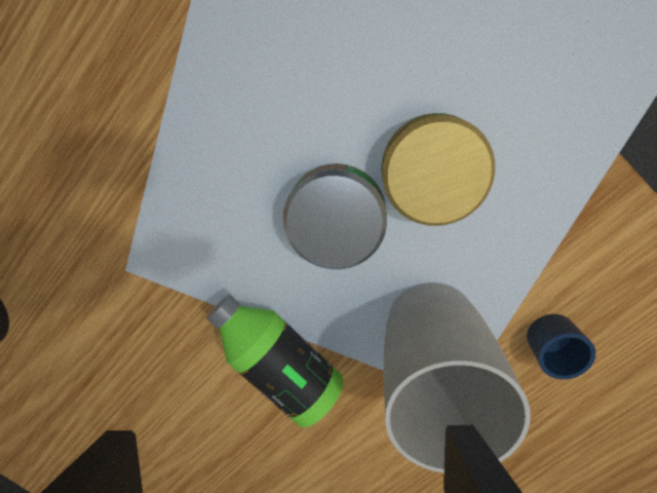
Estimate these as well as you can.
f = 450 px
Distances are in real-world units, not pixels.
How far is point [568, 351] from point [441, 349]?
around 0.187 m
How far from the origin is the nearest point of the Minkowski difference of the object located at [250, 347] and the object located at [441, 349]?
around 0.051 m
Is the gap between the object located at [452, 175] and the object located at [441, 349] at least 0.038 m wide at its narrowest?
yes
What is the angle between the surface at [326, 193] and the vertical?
around 90°
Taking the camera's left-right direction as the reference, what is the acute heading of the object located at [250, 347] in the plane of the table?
around 47°
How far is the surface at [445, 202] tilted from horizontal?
around 0°
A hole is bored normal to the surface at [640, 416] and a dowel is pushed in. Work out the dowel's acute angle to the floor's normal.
around 0°
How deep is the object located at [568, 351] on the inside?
around 0.034 m
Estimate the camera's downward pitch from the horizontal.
around 68°
